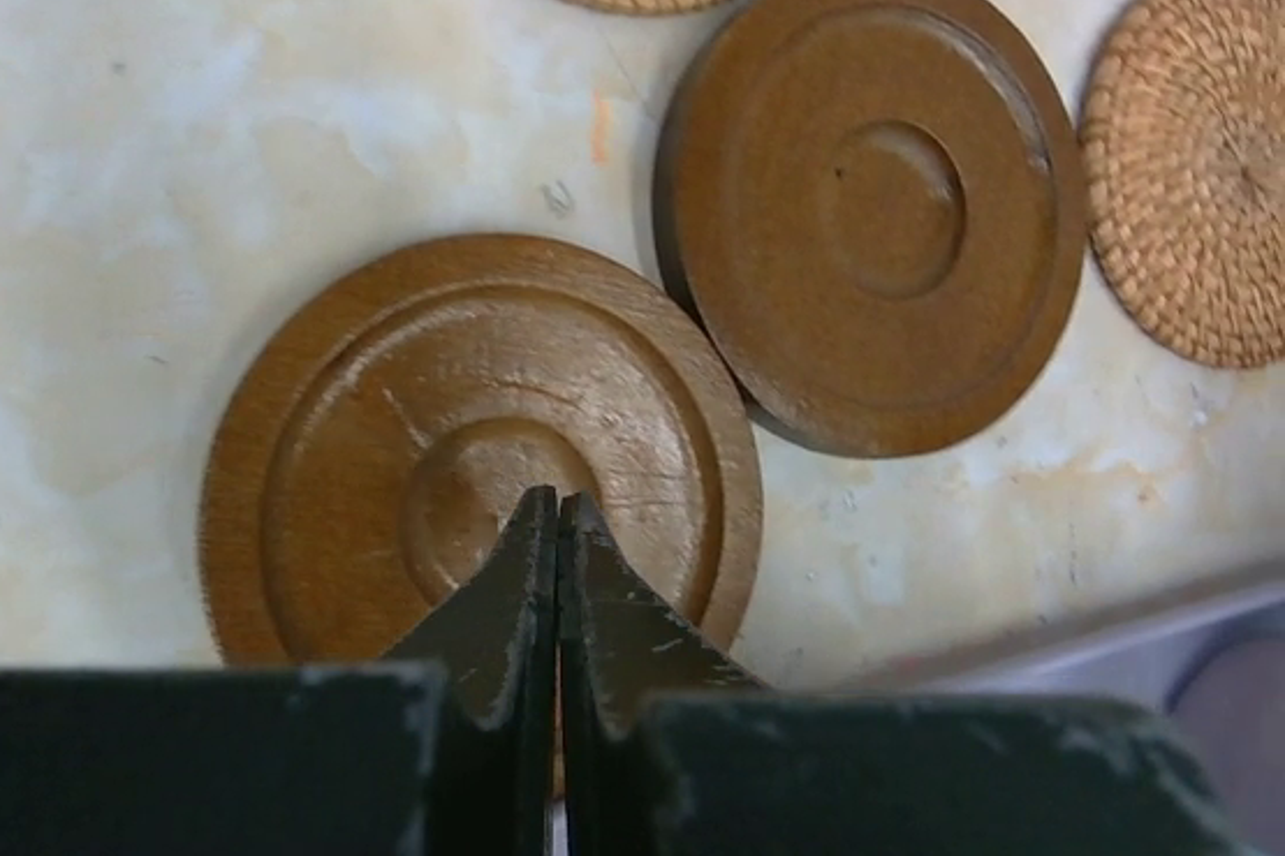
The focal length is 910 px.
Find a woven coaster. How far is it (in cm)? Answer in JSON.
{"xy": [1184, 102], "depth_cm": 23.2}
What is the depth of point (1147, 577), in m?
0.236
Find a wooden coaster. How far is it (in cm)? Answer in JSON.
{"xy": [871, 195], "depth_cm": 20.0}
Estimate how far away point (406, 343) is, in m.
0.165
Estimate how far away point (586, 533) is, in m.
0.121
